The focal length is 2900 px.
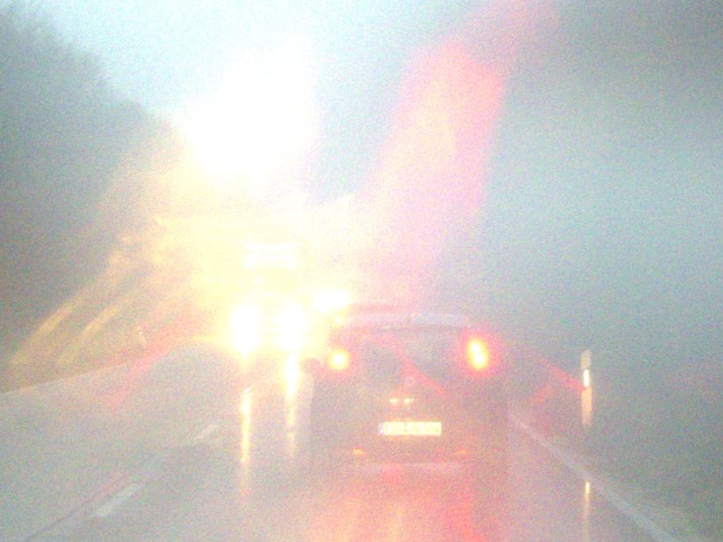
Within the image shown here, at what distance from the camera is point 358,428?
23172 mm

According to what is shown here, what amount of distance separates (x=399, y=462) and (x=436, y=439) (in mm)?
349

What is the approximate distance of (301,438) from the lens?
76.3ft

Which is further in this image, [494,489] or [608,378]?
[608,378]

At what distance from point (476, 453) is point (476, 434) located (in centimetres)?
15

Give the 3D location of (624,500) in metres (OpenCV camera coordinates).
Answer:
(3.13, 2.73, 34.53)

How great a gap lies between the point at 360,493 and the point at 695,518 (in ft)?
12.5

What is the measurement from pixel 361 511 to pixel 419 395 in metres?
1.03

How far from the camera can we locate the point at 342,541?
23.1 meters

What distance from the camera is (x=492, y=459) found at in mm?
23266

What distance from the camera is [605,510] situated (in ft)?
113

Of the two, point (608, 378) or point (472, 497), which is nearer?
point (472, 497)

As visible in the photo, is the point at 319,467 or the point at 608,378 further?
the point at 608,378

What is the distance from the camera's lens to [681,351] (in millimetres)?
34597

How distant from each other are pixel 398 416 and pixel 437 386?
0.41m

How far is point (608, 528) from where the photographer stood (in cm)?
3448

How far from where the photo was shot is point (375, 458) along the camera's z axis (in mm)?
23275

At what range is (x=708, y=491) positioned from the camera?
77.0 ft

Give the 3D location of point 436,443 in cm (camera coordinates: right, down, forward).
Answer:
(61, 137, 2326)

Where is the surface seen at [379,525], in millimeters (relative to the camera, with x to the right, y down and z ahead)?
(142, 2031, 23241)

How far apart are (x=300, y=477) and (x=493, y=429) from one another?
5.23ft
